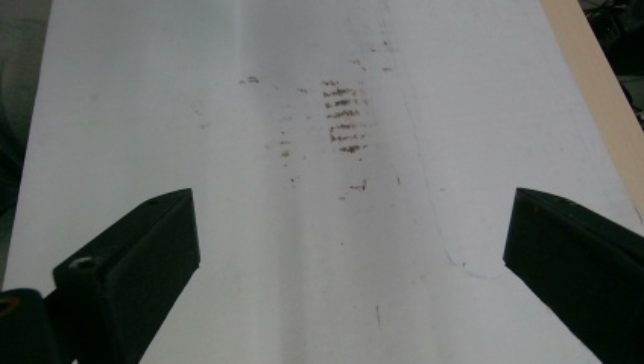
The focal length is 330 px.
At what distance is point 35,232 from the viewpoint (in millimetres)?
218

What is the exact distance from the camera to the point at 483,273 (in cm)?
26.1

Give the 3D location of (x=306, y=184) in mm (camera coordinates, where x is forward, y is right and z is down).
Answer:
(261, -12, 2)

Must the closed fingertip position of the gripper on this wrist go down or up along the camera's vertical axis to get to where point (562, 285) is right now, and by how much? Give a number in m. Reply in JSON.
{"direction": "down", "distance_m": 0.018}

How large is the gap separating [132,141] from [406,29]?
27.6 centimetres

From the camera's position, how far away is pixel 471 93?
0.322 metres

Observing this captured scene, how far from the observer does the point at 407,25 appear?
33.9 centimetres

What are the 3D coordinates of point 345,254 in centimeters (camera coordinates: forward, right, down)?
(24.8, 1.8, 5.5)

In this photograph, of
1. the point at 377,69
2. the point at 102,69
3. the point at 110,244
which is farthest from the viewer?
the point at 377,69

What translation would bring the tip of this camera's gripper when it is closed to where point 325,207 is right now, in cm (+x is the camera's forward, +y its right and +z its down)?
(14.5, -0.5, 1.3)

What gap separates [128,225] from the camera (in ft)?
0.238

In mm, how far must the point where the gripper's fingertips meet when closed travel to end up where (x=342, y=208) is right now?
148

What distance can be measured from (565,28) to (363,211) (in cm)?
35.5

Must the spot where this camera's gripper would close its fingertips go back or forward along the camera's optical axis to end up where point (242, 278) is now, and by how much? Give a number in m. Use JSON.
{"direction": "forward", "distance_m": 0.118}

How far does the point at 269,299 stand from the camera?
9.00 inches

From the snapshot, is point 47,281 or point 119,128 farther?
point 119,128

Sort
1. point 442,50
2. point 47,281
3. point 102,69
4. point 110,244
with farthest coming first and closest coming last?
point 442,50
point 102,69
point 47,281
point 110,244

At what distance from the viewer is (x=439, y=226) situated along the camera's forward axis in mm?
268

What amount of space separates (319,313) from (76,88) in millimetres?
253

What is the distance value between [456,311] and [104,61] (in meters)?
0.342

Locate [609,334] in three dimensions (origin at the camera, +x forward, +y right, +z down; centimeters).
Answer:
(6.6, 5.8, 3.1)

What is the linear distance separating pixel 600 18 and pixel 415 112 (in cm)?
141.0

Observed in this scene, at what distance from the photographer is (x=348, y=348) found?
226 millimetres

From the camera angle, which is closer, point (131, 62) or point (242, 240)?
point (242, 240)

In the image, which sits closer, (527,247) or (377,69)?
(527,247)

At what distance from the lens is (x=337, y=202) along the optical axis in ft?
0.855

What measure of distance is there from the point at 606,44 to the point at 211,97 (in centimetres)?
155.8
